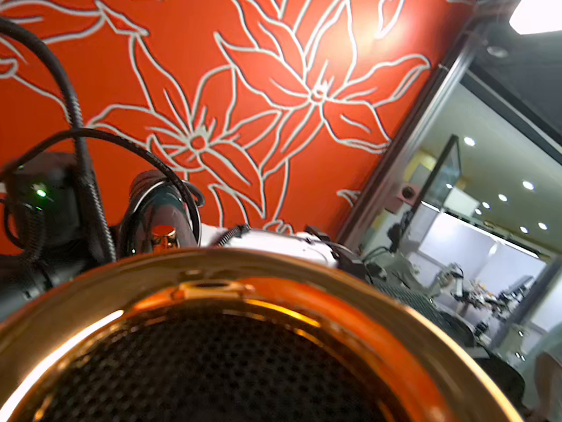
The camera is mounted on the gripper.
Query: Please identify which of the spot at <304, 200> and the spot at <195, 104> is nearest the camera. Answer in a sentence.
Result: That's the spot at <195, 104>.
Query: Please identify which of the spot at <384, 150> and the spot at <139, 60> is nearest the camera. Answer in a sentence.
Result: That's the spot at <139, 60>.
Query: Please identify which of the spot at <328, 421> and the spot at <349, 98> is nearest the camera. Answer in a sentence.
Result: That's the spot at <328, 421>.
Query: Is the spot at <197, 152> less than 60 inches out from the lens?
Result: yes
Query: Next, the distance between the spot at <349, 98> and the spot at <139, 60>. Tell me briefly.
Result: approx 15.9 inches
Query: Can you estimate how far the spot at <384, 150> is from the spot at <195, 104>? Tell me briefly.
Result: ~16.0 inches
